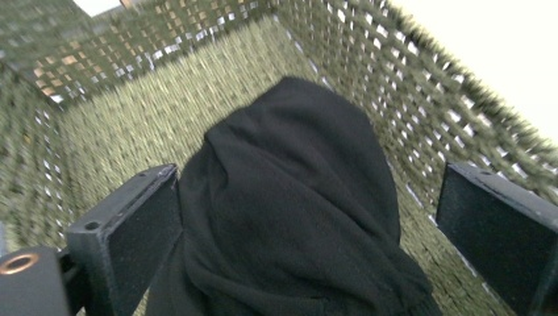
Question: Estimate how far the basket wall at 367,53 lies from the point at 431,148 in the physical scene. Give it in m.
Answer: 0.075 m.

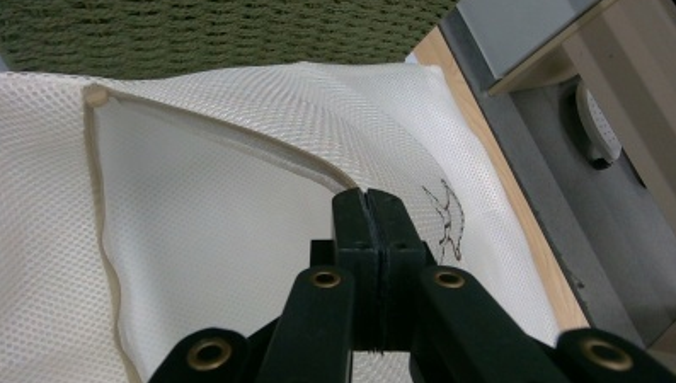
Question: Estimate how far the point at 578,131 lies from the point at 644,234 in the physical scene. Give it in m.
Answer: 0.519 m.

